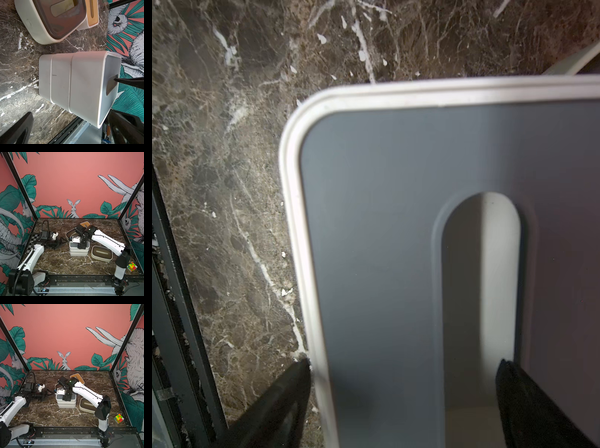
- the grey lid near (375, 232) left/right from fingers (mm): 8 left
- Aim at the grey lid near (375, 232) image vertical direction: up
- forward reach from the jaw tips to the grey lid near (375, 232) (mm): 7
